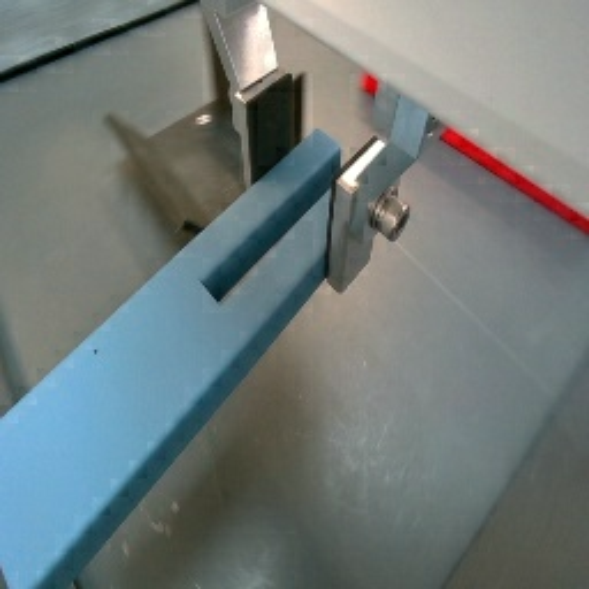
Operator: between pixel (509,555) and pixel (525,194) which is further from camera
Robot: It's pixel (525,194).
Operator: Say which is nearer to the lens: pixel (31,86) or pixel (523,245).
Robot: Pixel (523,245) is closest.
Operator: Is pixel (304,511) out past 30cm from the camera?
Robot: No
